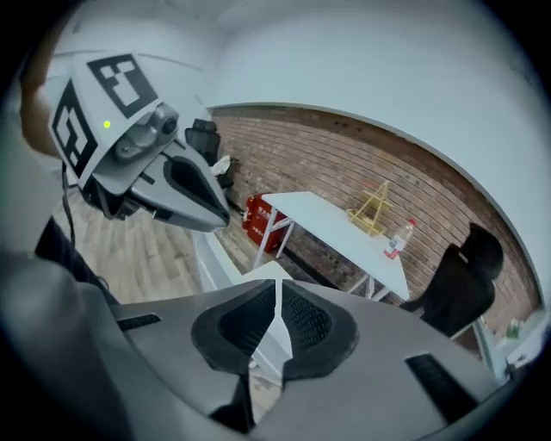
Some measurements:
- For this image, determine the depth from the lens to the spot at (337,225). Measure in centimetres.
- 65.3 centimetres.
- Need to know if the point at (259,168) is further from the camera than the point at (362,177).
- Yes.
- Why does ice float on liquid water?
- Ice floats because it is less dense than liquid water.
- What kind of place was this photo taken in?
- It was taken indoors, in a room with a wood-look floor and a brick-patterned wall.
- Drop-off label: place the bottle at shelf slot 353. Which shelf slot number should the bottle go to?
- Slot 353
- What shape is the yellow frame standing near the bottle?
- Roughly a triangle or pyramid
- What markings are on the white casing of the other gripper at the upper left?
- It has black square markers with white blocky patterns inside them.
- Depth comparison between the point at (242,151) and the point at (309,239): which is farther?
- The point at (242,151).
